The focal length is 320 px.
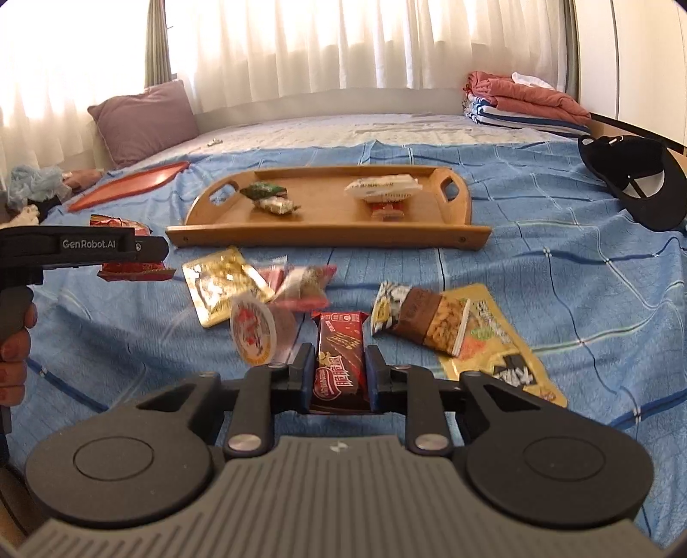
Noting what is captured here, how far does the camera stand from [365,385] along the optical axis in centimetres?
11.6

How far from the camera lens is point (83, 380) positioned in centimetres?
18.5

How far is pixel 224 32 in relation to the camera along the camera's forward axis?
1.346 m

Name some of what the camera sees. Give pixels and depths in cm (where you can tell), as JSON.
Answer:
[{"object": "dark red chocolate wafer bar", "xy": [341, 356], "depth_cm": 13.1}, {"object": "pink pack", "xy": [305, 281], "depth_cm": 25.4}, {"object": "black cap", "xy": [631, 180]}, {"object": "round jelly cup", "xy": [258, 335], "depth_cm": 20.2}, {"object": "purple pillow", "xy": [146, 120], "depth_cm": 126.7}, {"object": "brown nut bar", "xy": [423, 322], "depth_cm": 21.6}]

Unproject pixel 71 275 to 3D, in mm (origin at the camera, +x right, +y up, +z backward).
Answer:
(-349, -3, -308)

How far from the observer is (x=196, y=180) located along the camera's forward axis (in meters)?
0.644

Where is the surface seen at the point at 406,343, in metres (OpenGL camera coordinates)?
(0.045, -0.048, -0.213)

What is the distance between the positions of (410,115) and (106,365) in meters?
1.603

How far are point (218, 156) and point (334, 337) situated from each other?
2.654 feet

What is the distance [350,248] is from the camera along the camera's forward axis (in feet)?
1.106

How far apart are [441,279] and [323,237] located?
0.137 m

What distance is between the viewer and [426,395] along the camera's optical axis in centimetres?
7.7

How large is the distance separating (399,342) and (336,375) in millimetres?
103

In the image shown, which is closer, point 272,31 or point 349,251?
point 349,251

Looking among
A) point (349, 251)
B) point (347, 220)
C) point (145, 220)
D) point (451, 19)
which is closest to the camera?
point (349, 251)

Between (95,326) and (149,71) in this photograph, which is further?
(149,71)

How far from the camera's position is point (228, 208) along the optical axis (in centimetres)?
45.3

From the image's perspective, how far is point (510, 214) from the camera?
15.06 inches
